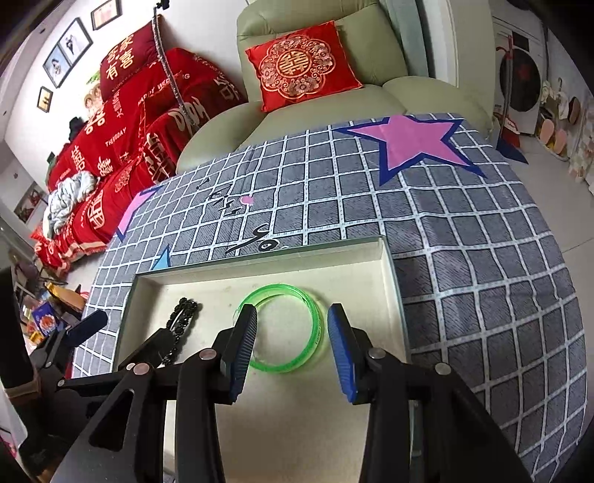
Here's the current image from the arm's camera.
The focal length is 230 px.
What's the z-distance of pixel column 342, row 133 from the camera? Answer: 33.1 cm
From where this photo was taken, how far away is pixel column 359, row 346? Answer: 8.7 cm
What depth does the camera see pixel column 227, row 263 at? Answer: 21.3 cm
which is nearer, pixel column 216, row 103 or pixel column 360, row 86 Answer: pixel column 360, row 86
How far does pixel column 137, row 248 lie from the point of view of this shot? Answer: 34.6 cm
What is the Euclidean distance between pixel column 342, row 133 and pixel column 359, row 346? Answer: 34.4 cm
